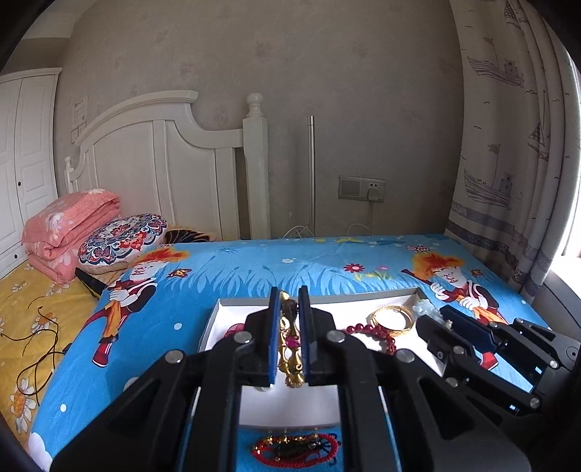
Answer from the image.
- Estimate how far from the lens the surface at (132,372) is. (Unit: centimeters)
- approx. 18.7 cm
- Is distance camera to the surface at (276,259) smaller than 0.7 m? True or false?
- true
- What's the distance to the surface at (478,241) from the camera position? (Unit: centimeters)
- approx. 45.5 cm
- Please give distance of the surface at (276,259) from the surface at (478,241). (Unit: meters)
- approx. 0.547 m
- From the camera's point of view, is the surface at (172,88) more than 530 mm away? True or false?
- true
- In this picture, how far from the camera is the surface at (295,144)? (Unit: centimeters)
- approx. 77.1 cm
